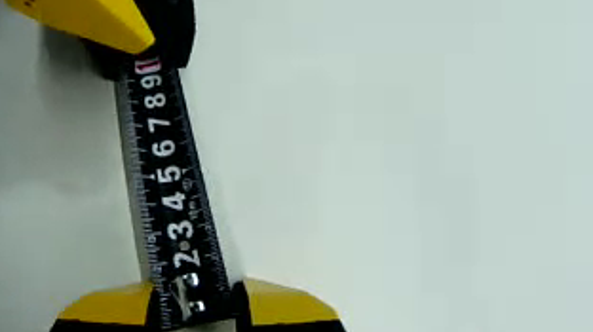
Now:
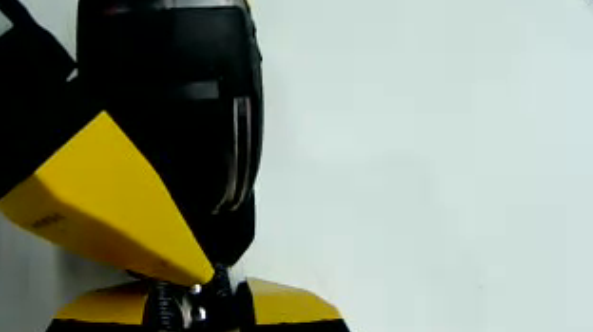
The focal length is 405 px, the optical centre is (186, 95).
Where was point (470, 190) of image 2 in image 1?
[404, 27]
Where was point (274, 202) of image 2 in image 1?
[226, 25]
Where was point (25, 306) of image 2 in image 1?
[22, 120]
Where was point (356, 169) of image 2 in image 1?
[296, 3]
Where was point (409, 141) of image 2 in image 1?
out of view
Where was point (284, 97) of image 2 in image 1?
out of view
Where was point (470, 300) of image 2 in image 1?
[408, 113]
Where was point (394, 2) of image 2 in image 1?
out of view
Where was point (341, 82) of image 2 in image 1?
out of view
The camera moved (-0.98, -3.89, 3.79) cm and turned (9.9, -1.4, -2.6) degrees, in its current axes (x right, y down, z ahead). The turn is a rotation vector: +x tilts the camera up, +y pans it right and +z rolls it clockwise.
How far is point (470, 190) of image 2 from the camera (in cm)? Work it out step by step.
In image 1: (404, 27)
Lens distortion: too large to triangulate
Depth by eye ≈ 13.9 cm
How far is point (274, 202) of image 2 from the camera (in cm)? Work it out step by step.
In image 1: (226, 25)
Lens distortion: small
Corrected for the turn = (226, 25) rotated by (-9.9, 1.4, 2.6) degrees = (237, 98)
Shift in y = 98 − 202 = -104 px
Pixels from centre = 98 − 95 = 3 px
Depth = (focal length × move down − pixels from centre × move ahead) / shift = (405 × (-3.89) − 3 × 3.79) / (-104) = (-1575.45 − 11.37) / (-104) = -1586.82 / (-104) = 15.3 cm
